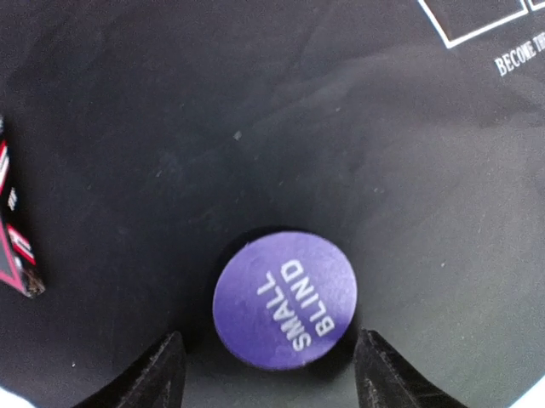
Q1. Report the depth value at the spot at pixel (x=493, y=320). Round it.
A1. 11 cm

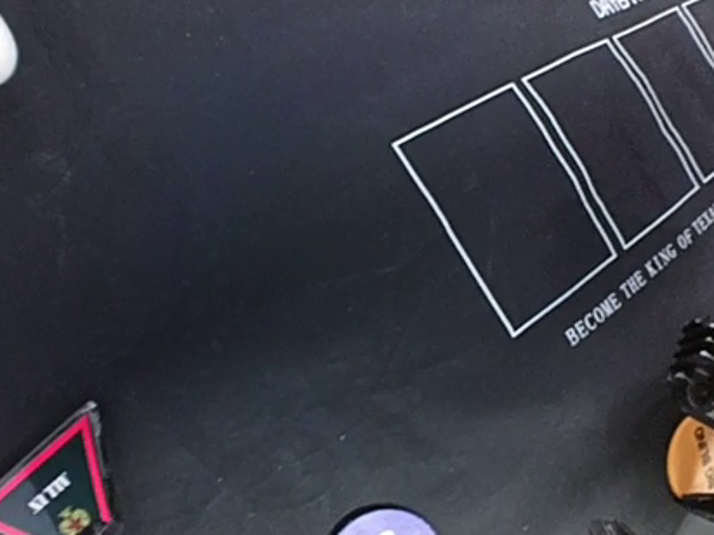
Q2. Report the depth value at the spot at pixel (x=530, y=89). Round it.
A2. 27 cm

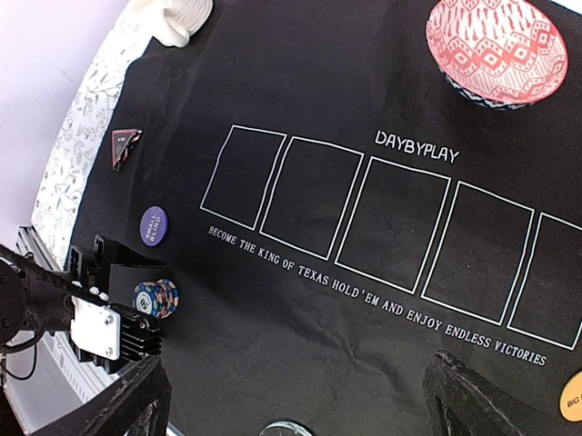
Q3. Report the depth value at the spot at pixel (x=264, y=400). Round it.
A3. 26 cm

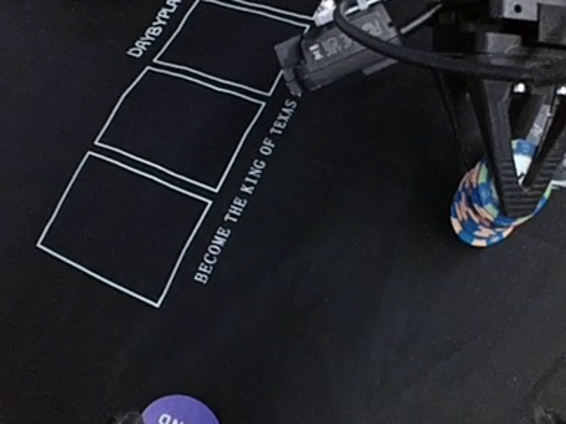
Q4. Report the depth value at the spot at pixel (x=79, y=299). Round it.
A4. 28 cm

